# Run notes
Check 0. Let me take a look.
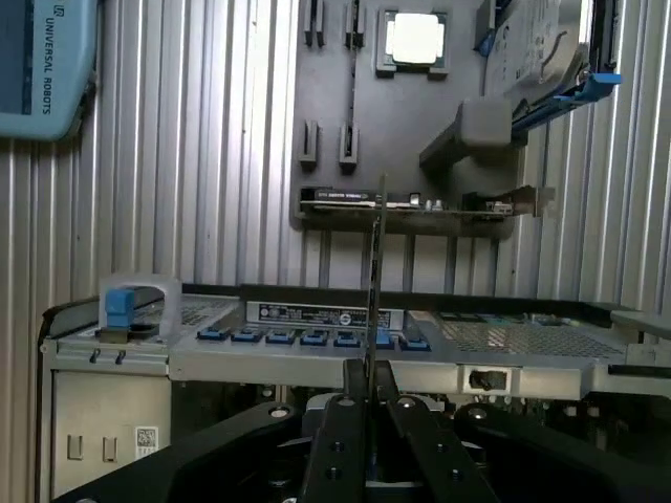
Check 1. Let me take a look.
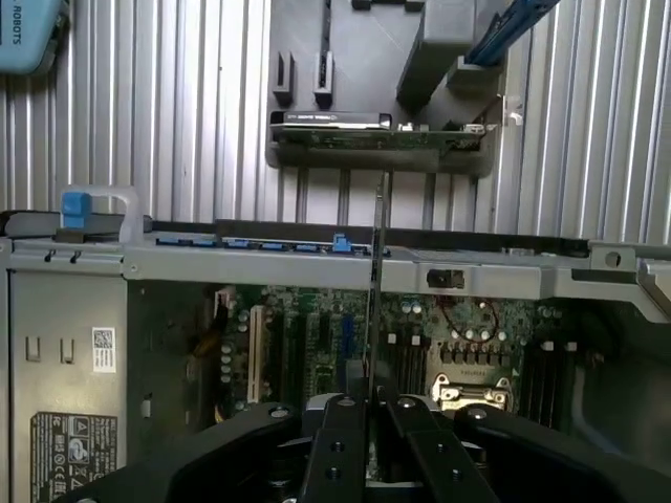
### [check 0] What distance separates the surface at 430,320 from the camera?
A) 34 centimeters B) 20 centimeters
A)

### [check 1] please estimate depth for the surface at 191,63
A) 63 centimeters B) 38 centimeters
B)

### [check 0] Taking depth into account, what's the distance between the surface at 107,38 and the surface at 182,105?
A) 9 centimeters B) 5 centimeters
A)

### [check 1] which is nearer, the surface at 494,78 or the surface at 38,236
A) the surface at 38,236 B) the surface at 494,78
A)

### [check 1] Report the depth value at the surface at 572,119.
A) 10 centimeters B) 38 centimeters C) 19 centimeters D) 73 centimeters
B)

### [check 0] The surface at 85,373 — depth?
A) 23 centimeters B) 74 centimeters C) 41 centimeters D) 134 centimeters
A)

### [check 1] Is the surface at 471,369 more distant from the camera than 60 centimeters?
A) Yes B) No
B)

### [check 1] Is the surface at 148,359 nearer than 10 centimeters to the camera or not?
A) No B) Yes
A)

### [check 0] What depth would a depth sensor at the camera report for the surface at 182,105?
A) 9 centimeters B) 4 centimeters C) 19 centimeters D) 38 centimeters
D)

